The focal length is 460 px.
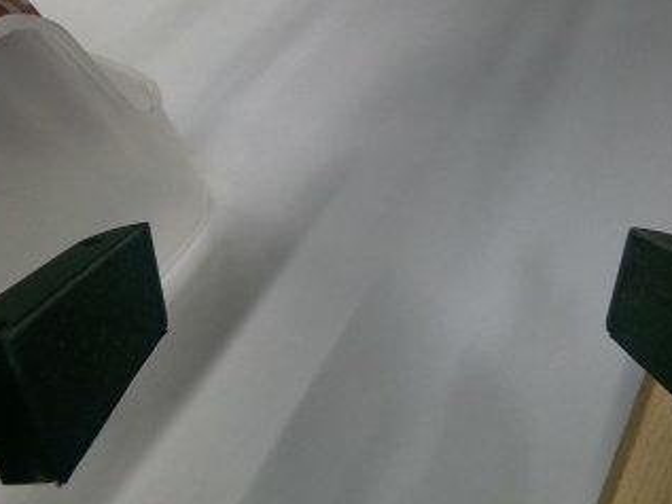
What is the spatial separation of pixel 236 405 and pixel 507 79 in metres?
0.16

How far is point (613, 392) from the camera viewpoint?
0.12 m

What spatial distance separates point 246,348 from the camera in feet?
0.49

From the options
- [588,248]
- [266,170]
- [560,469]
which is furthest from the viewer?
[266,170]

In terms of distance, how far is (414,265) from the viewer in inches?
5.86

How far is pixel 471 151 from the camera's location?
168mm

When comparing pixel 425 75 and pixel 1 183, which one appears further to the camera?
pixel 425 75

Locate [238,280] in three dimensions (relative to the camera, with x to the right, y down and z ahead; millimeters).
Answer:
(-34, 10, 162)

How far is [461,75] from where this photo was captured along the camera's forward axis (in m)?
0.19

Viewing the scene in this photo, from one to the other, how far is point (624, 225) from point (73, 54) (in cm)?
16.0

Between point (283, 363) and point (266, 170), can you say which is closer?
point (283, 363)

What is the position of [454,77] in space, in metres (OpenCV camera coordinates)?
(0.050, -0.073, 0.190)

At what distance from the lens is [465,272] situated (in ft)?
0.47

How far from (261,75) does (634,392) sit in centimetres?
19.5

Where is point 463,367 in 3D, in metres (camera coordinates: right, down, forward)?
(0.036, 0.033, 0.129)

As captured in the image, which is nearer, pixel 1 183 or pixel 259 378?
pixel 1 183

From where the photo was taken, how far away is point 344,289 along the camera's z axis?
5.94 inches

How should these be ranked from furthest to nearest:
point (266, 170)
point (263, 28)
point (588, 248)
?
point (263, 28), point (266, 170), point (588, 248)

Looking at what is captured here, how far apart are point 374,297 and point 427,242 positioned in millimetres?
26

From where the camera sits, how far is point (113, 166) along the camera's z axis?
0.14 metres

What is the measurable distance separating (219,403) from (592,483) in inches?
4.06

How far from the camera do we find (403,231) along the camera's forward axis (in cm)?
15.7

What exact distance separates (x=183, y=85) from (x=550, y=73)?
6.64 inches
